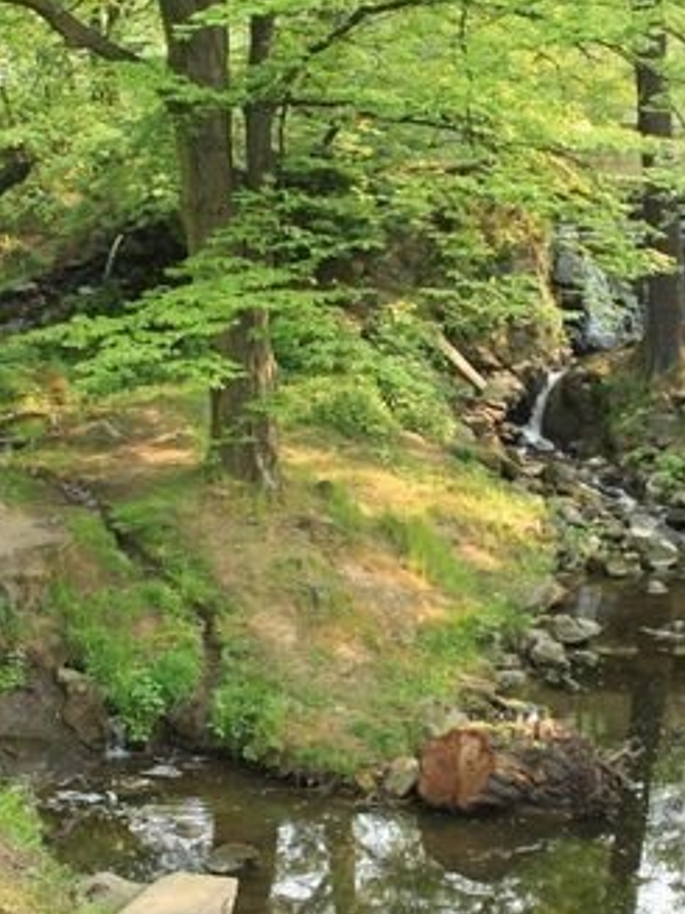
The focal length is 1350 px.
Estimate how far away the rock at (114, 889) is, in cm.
626.6
